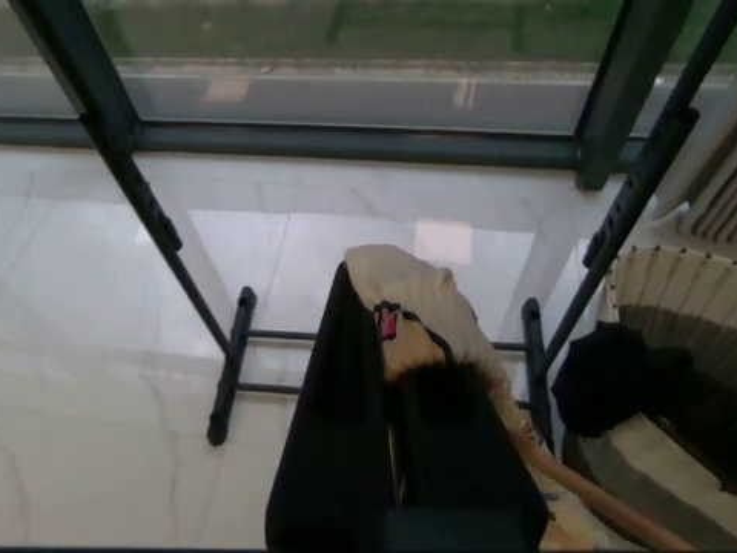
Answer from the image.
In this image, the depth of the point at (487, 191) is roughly 1.48 m.
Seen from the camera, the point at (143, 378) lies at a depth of 1.18 m.
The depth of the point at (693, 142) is 1.27 m.
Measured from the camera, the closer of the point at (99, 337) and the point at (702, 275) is the point at (702, 275).
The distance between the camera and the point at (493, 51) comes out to 1.32 m.
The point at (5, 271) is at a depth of 1.35 m.
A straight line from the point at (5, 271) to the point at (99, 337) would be 0.40 m long.
